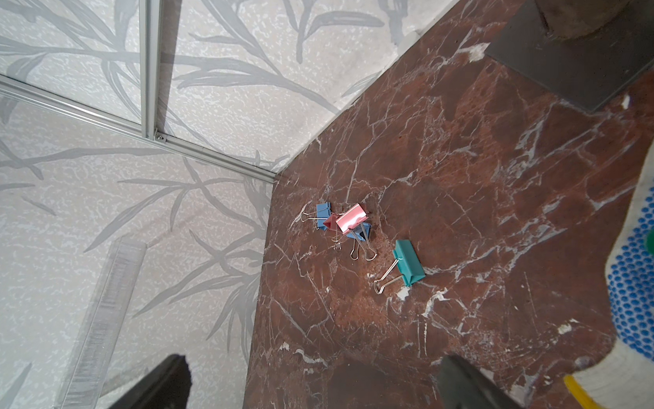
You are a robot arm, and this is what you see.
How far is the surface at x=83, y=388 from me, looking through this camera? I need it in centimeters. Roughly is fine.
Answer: 56 cm
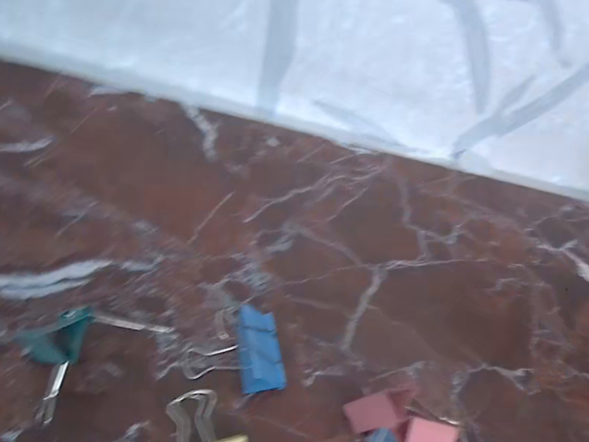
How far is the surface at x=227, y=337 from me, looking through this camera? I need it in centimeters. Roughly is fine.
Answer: 37 cm
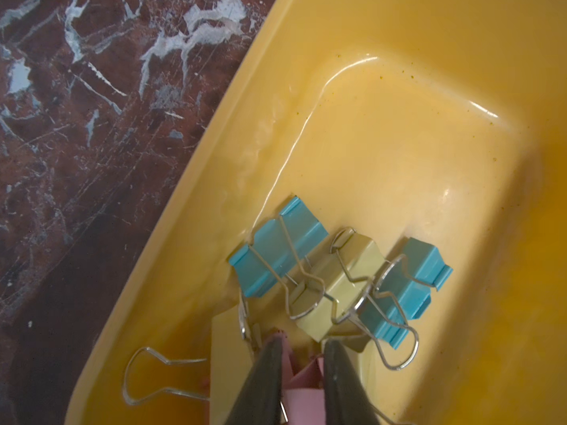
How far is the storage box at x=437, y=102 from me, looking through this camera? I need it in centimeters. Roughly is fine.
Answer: 15 cm
